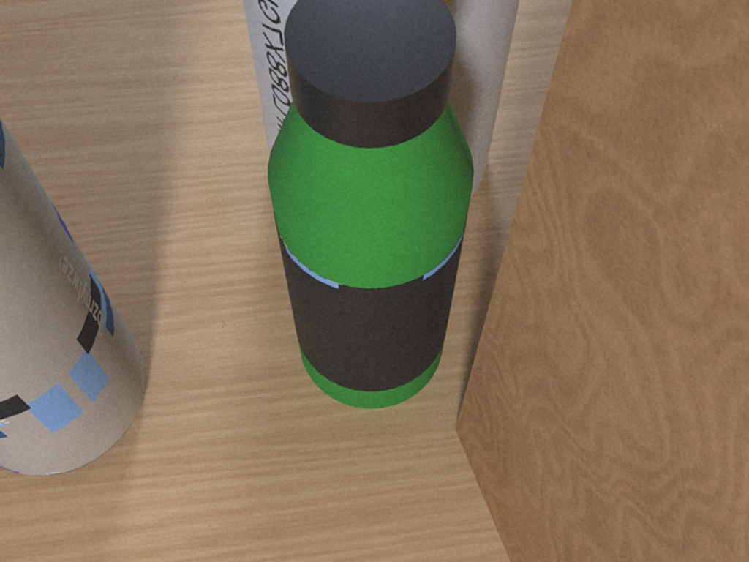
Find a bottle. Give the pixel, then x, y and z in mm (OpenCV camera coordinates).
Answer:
(370, 193), at (-1, -17, 168)

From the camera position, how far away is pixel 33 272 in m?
0.18

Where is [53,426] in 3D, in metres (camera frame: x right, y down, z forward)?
(-0.081, 0.036, 0.222)

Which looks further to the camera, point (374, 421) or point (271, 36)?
point (374, 421)

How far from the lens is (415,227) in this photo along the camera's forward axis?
0.581 feet

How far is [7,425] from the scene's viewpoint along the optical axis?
21.1 centimetres

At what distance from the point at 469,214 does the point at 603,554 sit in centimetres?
15.1

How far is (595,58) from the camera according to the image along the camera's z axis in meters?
0.11

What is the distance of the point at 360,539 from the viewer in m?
0.25

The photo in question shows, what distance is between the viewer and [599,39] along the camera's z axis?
105 millimetres

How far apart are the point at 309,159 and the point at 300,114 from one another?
11mm

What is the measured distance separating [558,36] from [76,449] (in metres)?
0.22

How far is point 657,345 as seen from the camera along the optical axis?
0.12 m

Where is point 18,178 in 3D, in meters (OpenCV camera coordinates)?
(-0.068, -0.020, 0.169)

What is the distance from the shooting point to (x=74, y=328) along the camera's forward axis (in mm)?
204

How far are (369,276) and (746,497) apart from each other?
0.321 ft

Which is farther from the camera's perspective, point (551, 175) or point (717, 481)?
point (551, 175)

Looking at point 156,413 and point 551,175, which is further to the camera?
point 156,413
